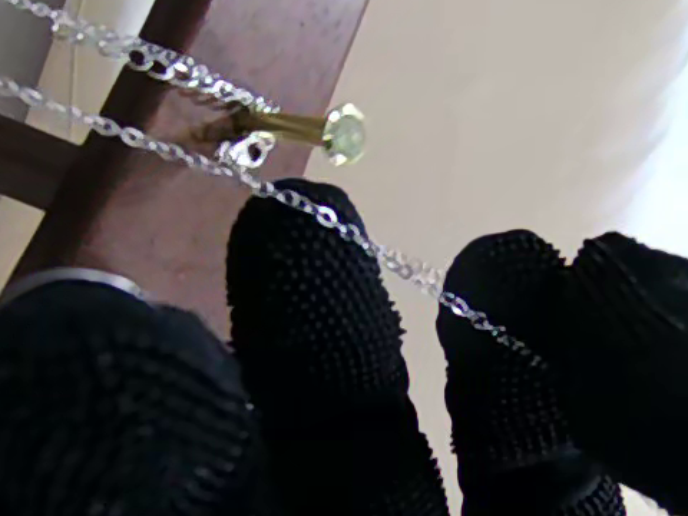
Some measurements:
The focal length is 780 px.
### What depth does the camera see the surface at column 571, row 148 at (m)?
Roughly 0.366 metres.

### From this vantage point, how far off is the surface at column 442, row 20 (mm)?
Roughly 374 millimetres.

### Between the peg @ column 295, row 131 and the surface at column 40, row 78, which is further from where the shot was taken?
The surface at column 40, row 78.

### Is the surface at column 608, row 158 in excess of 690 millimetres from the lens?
No.

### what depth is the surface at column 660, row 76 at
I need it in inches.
Roughly 14.1 inches.

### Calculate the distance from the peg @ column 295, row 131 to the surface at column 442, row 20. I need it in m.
Roughly 0.249 metres.

